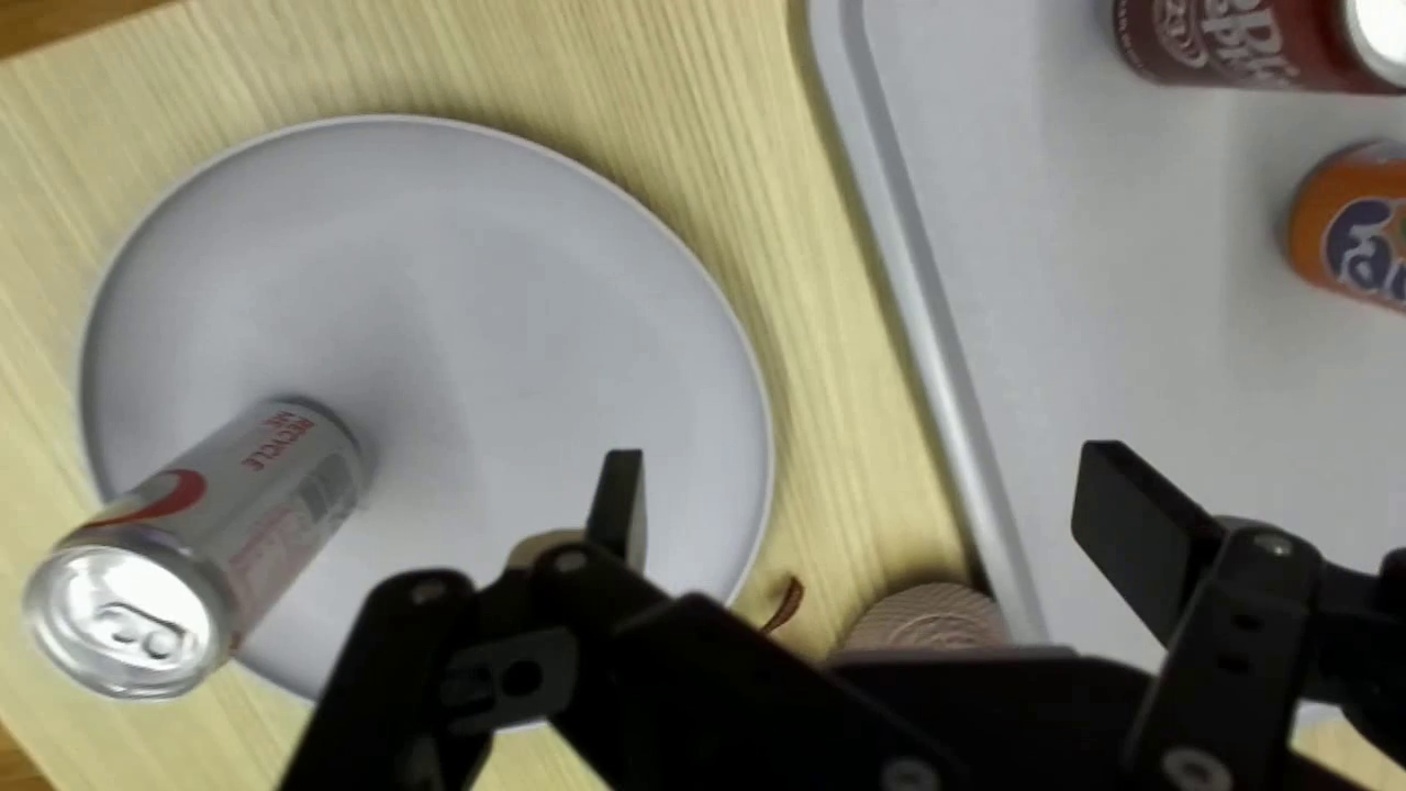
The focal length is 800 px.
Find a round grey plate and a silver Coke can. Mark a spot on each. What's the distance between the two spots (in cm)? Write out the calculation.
Round grey plate: at (515, 276), depth ≈ 30.1 cm
Silver Coke can: at (253, 494), depth ≈ 25.8 cm
Gap in the image plane ≈ 10.6 cm
Depth gap = 30.1 - 25.8 = 4.3 cm
Straight-line distance = √(gap in the image plane² + depth gap²) = √(10.6² + 4.3²) = 11.4 cm
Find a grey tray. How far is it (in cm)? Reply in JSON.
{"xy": [1100, 276], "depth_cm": 31.0}
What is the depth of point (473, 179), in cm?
28.5
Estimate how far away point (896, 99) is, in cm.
28.4
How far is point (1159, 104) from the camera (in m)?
0.29
